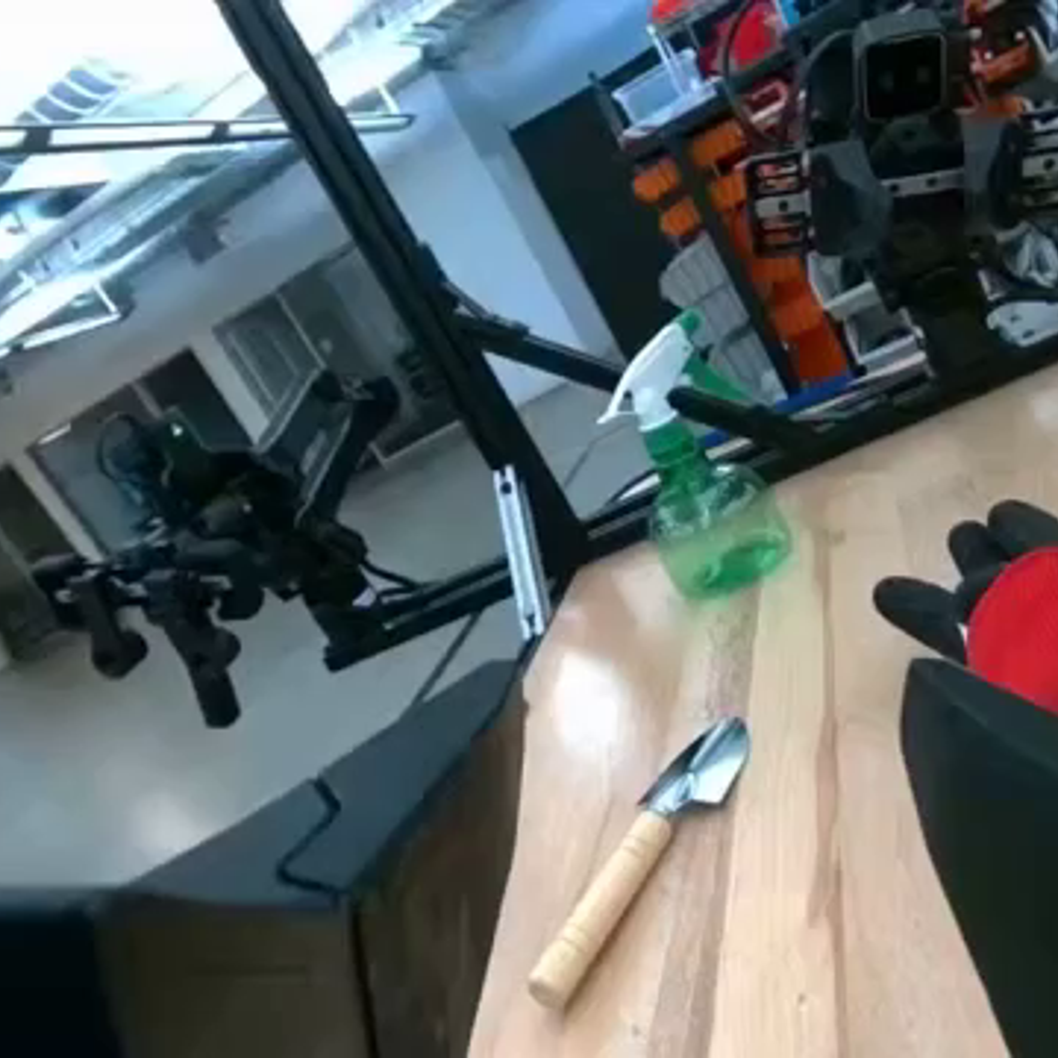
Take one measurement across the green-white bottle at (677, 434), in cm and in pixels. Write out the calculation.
Actual span ≈ 16.4 cm
Edges: (643, 351), (740, 585)
Apparent span = sqrt((740 - 643)^2 + (585 - 351)^2) = 253 px
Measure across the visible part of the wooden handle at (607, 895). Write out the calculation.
Actual span ≈ 9.1 cm
Edges: (541, 999), (658, 816)
Apparent span = sqrt((658 - 541)^2 + (999 - 816)^2) = 217 px
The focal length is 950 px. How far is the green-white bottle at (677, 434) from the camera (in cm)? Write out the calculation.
Distance from the camera = focal length * actual span / apparent span = 950 * 16.4 / 253 = 61.6 cm
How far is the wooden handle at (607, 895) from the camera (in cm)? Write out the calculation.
Distance from the camera = focal length * actual span / apparent span = 950 * 9.1 / 217 = 39.8 cm
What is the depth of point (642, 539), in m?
0.824
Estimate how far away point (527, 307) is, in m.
4.943
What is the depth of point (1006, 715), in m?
0.088
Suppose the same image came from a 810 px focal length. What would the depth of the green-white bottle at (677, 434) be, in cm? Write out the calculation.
Distance from the camera = focal length * actual span / apparent span = 810 * 16.4 / 253 = 52.5 cm
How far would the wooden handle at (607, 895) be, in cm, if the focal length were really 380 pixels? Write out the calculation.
Distance from the camera = focal length * actual span / apparent span = 380 * 9.1 / 217 = 15.9 cm
